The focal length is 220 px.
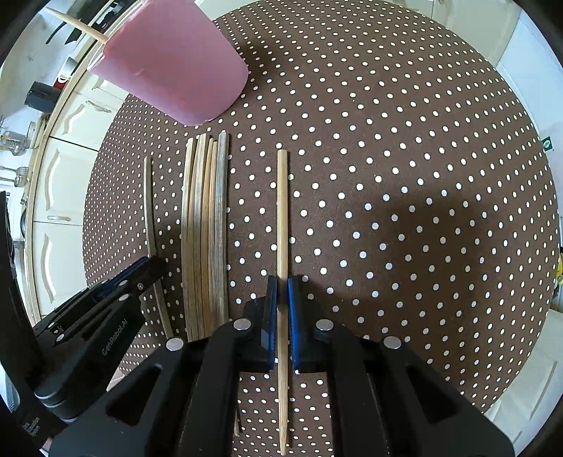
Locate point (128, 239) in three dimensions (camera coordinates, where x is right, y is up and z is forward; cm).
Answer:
(-14.3, -0.9, 16.7)

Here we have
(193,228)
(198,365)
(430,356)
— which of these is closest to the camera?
(198,365)

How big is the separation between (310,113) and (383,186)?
0.061 m

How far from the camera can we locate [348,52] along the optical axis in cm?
10.9

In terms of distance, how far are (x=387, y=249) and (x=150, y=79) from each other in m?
0.161

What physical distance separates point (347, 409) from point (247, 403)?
0.390 feet

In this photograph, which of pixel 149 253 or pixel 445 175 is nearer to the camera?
pixel 445 175

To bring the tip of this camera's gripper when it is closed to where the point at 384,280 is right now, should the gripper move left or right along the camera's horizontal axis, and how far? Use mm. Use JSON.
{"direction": "right", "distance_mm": 51}

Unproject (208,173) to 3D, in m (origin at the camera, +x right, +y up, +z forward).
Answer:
(-0.048, 0.037, 0.135)

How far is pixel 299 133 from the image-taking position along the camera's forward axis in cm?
11.7

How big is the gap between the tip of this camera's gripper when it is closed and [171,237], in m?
0.089

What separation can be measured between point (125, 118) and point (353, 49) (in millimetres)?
264

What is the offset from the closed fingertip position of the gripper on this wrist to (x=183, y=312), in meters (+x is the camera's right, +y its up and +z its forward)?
(-0.072, -0.024, 0.010)

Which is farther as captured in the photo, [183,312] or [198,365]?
[183,312]

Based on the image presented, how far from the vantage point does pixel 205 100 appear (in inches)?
4.78

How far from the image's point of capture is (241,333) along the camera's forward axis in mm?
72

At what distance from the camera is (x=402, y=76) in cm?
9.6

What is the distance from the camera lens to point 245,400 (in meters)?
0.118

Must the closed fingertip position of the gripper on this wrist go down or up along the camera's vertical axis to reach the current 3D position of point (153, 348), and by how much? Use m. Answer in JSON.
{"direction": "down", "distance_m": 0.073}

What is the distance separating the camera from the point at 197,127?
0.145m

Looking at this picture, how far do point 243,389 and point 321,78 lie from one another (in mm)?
215

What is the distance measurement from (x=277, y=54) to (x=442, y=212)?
0.158 m

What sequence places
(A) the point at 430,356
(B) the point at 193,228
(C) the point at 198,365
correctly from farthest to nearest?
(B) the point at 193,228
(A) the point at 430,356
(C) the point at 198,365

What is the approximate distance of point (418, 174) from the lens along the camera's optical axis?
3.71 inches

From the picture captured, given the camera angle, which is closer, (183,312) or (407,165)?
(407,165)

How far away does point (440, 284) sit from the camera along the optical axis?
0.285 feet

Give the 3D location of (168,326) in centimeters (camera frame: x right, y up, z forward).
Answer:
(-8.9, -7.7, 14.3)
